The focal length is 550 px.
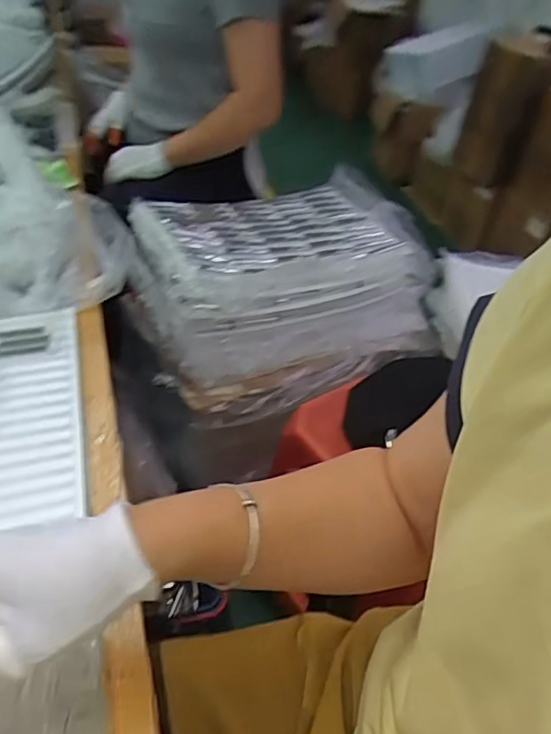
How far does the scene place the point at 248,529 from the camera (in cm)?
32.1

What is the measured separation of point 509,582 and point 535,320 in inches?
4.37

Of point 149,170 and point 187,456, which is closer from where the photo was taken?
point 187,456

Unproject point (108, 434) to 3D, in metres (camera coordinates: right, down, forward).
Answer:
(-0.150, 0.061, 0.490)

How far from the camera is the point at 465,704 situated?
0.243 metres

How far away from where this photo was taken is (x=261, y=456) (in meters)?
1.031

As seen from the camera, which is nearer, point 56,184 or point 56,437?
point 56,437

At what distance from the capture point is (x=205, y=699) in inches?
17.65

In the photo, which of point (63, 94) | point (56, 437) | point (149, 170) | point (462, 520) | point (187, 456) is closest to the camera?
point (462, 520)

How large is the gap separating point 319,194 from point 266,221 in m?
0.194

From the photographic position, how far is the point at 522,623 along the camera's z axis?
0.715 ft

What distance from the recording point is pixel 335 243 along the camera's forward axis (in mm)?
998

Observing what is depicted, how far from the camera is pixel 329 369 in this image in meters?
0.922

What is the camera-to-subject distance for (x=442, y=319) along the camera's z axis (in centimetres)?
103.8

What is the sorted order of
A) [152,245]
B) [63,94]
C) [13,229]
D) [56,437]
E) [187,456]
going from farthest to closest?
[63,94] → [187,456] → [152,245] → [13,229] → [56,437]

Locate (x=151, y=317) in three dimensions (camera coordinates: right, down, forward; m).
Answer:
(-0.203, -0.082, 0.890)

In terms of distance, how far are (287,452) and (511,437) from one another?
24.46 inches

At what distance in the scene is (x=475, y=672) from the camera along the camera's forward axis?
239 millimetres

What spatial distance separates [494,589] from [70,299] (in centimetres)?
54.2

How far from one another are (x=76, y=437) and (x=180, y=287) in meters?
0.358

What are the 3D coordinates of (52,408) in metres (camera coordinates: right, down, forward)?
(-0.213, 0.040, 0.521)

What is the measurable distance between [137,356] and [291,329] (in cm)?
29.6

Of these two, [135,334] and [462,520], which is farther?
[135,334]
